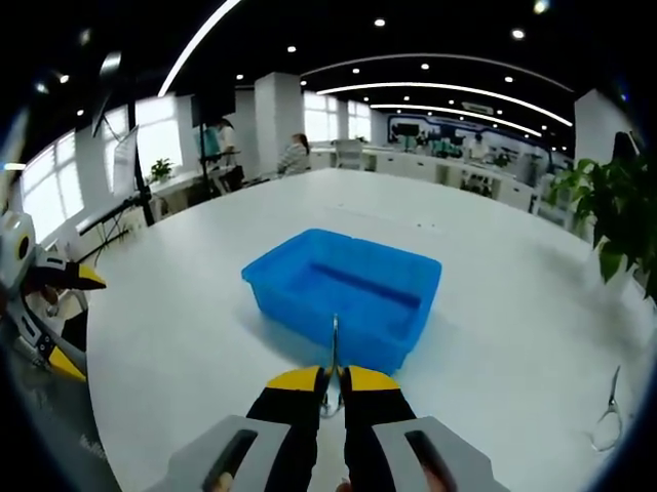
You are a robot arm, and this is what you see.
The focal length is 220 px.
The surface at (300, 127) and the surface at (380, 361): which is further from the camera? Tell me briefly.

The surface at (300, 127), I'd say.

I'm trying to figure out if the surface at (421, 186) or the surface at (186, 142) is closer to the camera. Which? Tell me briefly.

The surface at (421, 186), it seems.

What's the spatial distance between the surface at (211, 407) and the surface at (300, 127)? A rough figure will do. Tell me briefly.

I'd say 471 cm.

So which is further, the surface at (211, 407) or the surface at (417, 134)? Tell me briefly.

The surface at (417, 134), it's more distant.

